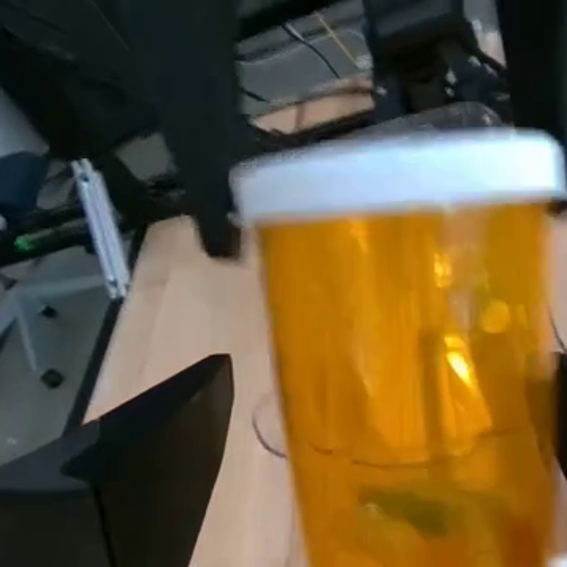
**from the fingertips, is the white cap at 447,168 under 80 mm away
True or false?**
true

